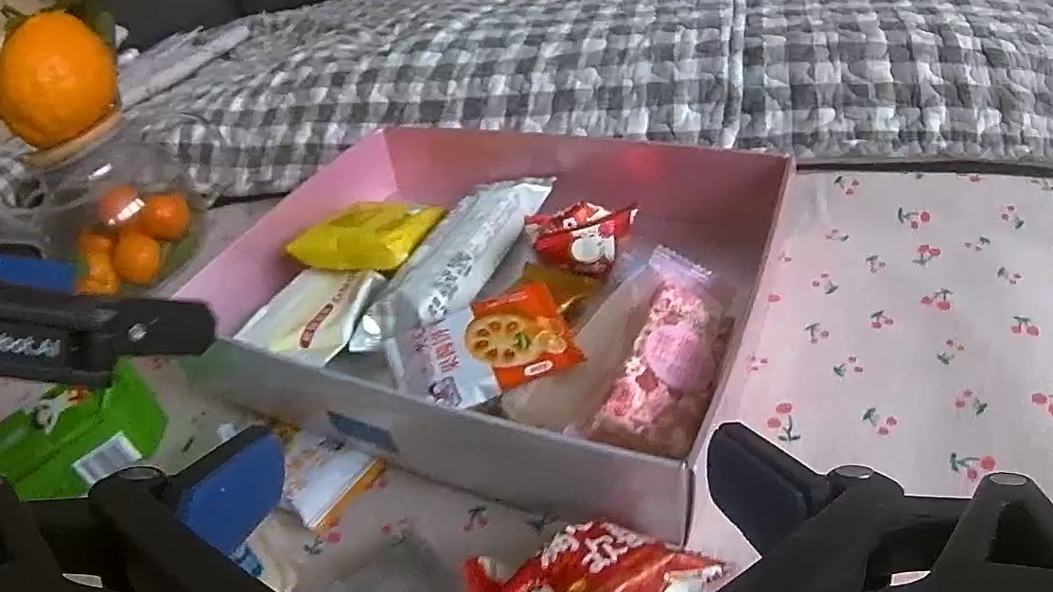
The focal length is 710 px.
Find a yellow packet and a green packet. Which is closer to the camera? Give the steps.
Yellow packet: pixel (367, 235), depth: about 34.2 cm
Green packet: pixel (70, 442), depth: about 28.5 cm
Comparison: 28.5 < 34.2
Closer: green packet
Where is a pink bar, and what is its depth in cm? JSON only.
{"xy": [672, 355], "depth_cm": 24.2}
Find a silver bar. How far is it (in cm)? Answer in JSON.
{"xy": [462, 260], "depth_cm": 33.1}
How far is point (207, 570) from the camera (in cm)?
6.7
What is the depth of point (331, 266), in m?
0.345
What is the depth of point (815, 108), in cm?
36.5
